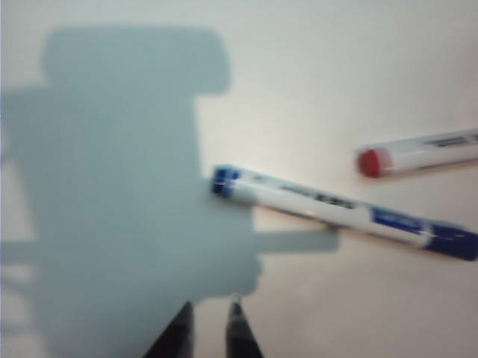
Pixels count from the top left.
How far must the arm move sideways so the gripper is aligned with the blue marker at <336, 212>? Right 5.3 cm
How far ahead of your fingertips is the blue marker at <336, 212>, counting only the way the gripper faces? 7.4 cm
